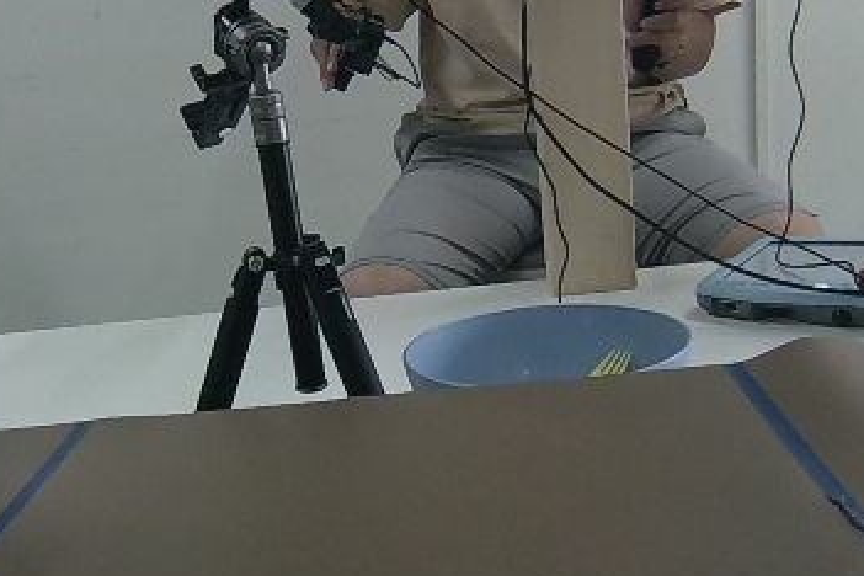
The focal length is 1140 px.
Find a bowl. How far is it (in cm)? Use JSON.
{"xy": [542, 343], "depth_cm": 87.1}
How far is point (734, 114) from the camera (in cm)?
249.7
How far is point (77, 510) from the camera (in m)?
0.59
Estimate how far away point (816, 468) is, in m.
0.53
